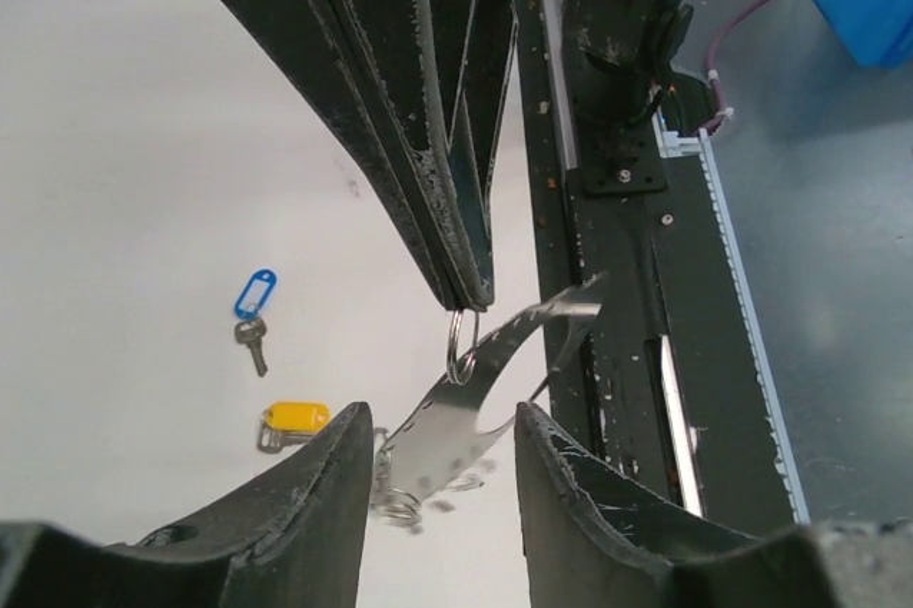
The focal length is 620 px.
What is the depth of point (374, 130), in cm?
12.5
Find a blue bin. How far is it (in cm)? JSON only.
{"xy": [889, 29], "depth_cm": 53.3}
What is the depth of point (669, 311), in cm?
47.5
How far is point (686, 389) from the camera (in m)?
0.447
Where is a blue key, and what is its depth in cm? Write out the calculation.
Location: (261, 282)
Edge pixels: (241, 319), (268, 270)
Size in pixels = √((268 − 241)² + (319 − 270)²) = 56 px
Real size ≈ 4.9 cm
Depth = focal length × real size / size in pixels = 620 × 4.9 / 56 = 54.2 cm
